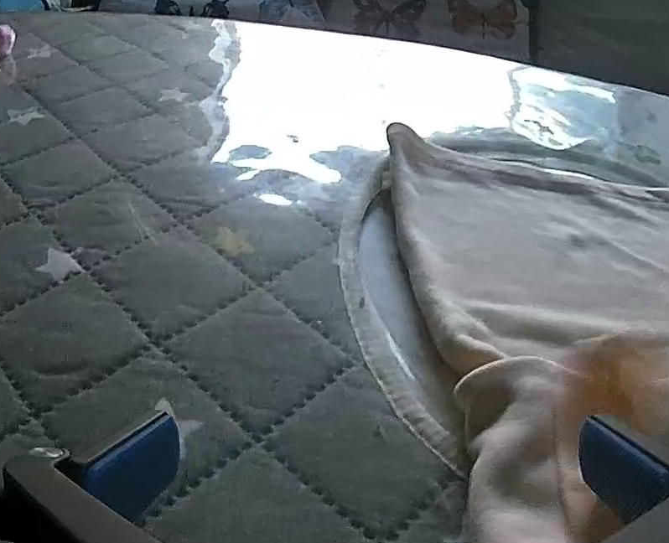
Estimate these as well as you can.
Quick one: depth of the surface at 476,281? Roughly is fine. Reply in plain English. The z-distance from the camera to the surface at 476,281 is 11 in.
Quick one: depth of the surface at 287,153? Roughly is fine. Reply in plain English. The z-distance from the camera to the surface at 287,153 is 14 in.
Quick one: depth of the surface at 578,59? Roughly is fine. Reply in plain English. The z-distance from the camera to the surface at 578,59 is 67 in.
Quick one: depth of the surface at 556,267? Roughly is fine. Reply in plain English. The z-distance from the camera to the surface at 556,267 is 12 in.
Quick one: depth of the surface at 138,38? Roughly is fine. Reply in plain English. The z-distance from the camera to the surface at 138,38 is 19 in.
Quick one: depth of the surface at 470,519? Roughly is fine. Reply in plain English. The z-distance from the camera to the surface at 470,519 is 7 in.
